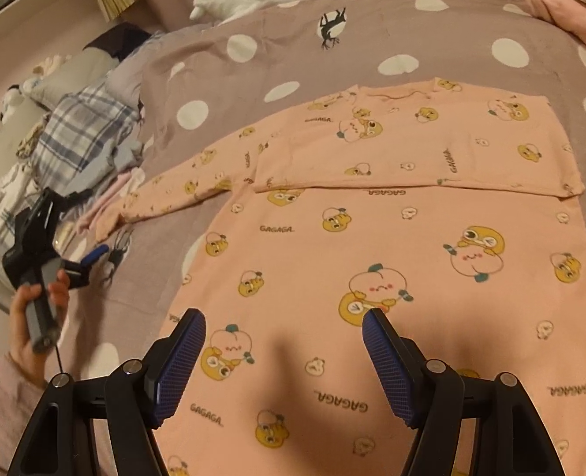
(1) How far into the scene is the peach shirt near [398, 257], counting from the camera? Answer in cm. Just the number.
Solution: 17.7
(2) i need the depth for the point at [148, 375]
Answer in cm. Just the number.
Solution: 6.7
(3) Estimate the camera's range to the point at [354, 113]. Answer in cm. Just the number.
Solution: 29.7
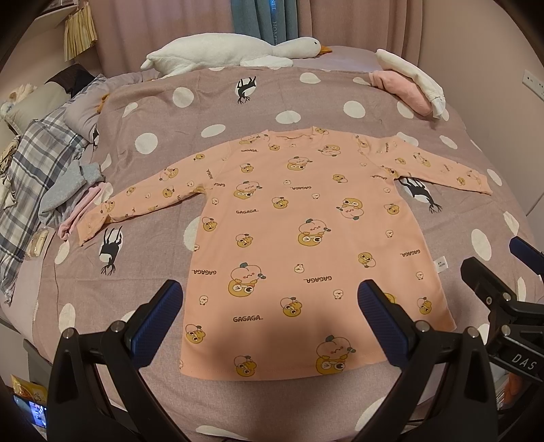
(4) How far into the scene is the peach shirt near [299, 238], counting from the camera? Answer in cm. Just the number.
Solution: 29.0
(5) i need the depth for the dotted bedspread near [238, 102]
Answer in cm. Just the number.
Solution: 53.2
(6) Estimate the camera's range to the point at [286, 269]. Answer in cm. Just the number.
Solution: 26.3
